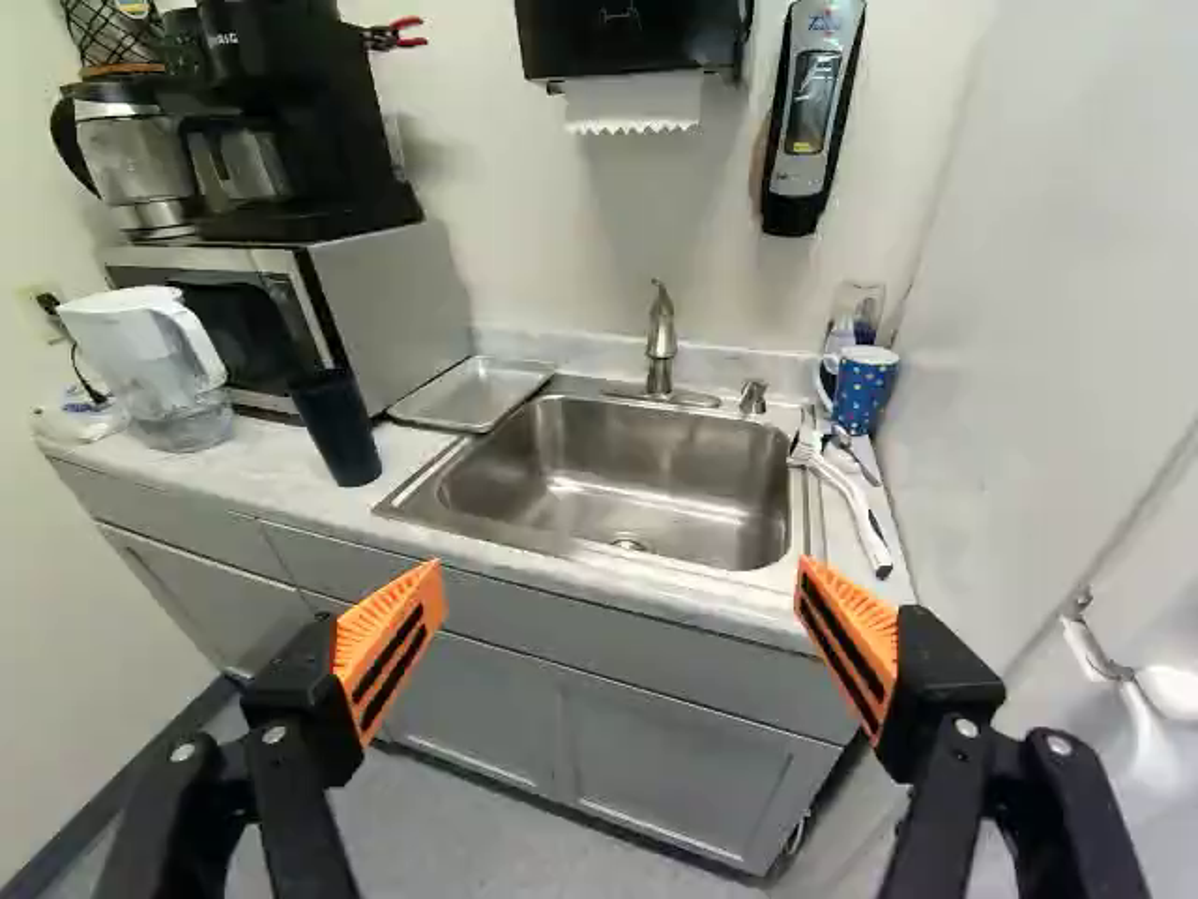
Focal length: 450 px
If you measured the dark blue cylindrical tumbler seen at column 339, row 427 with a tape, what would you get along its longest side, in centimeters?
17.9

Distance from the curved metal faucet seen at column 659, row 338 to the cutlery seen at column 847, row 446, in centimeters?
40.0

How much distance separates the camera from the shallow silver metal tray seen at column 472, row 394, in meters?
0.982

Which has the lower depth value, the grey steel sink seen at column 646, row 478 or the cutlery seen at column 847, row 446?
cutlery

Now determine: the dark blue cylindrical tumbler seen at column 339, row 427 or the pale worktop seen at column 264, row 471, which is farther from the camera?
pale worktop

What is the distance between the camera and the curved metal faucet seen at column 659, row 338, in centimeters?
88.1

